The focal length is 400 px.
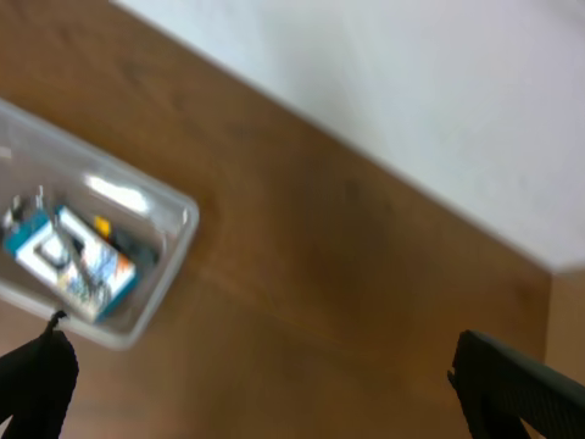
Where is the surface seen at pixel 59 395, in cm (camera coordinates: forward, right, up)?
(8.5, -5.3, -4.0)

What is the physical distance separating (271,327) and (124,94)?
1.391 ft

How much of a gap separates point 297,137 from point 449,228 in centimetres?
33.2

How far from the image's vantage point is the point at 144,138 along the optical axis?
1.940ft

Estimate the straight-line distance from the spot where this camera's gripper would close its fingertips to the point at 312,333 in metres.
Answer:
0.52

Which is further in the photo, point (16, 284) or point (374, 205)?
point (374, 205)

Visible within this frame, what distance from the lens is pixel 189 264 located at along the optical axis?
556 mm

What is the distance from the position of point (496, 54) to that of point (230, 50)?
1.272ft

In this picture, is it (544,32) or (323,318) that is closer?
(544,32)

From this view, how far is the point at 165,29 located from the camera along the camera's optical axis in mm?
660

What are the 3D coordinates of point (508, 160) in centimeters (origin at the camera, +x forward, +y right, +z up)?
(63.7, 33.3, 9.2)

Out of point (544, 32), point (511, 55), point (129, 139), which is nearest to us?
point (544, 32)

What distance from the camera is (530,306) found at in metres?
0.78

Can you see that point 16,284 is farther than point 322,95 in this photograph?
No

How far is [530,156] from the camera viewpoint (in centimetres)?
61.5

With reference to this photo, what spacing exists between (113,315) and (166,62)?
16.48 inches

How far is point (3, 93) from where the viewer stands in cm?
53.1

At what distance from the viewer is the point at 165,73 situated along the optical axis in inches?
25.25

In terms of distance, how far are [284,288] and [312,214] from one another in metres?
0.14

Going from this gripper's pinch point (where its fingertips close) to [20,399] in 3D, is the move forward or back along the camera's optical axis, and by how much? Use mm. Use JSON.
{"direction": "back", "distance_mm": 24}

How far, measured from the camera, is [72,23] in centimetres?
60.7

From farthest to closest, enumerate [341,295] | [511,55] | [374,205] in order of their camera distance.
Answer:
1. [374,205]
2. [341,295]
3. [511,55]

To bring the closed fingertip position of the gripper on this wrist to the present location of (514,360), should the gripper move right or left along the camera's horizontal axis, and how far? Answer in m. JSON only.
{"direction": "right", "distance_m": 0.051}

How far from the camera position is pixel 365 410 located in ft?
1.92

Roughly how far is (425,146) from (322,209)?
0.656 feet

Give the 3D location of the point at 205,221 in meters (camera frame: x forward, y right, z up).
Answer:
(0.585, -0.131, -0.003)

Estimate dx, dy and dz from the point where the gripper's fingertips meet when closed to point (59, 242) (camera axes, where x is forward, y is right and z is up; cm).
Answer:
(36.7, -27.8, 0.7)
